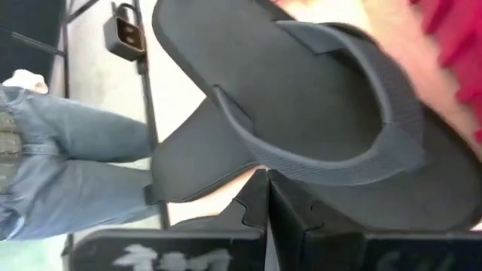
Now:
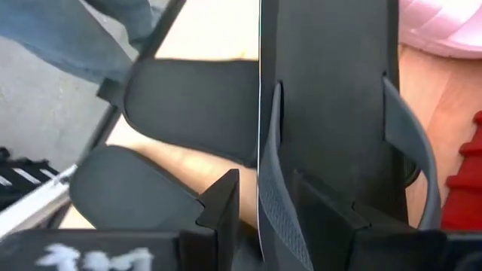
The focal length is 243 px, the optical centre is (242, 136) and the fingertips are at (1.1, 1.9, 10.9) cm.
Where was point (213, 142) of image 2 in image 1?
[231, 164]
